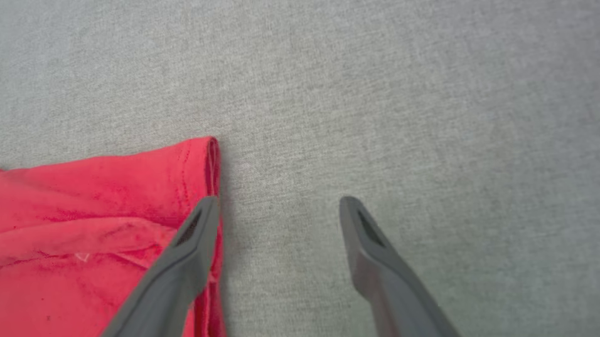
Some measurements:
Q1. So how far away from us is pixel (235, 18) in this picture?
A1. 0.190 m

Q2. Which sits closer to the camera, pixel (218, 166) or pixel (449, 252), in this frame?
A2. Pixel (449, 252)

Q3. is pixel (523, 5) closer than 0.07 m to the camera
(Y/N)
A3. N

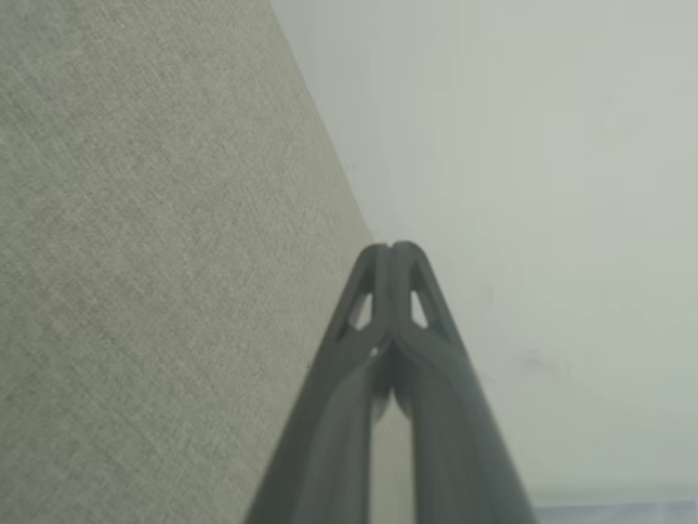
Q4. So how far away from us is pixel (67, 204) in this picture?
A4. 0.187 m

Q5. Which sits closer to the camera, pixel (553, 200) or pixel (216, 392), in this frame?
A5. Pixel (216, 392)

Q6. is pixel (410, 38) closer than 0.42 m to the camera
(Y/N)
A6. N

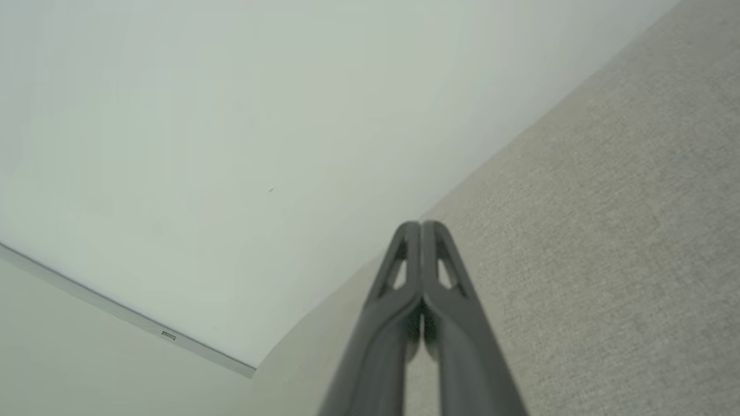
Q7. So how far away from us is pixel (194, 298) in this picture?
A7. 1.056 m

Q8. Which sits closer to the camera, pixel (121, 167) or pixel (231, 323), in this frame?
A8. Pixel (121, 167)

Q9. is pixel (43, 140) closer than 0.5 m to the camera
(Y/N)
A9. N

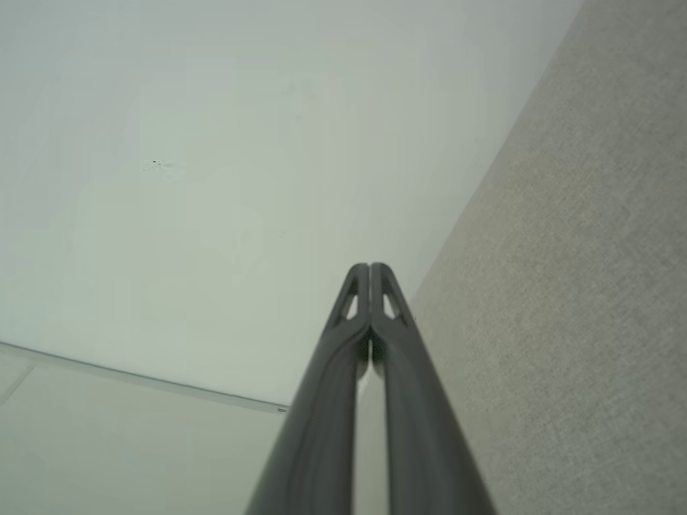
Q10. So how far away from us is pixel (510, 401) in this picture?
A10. 0.233 m

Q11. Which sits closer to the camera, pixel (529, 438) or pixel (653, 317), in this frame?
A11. Pixel (653, 317)

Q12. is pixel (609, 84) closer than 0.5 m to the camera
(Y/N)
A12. Y

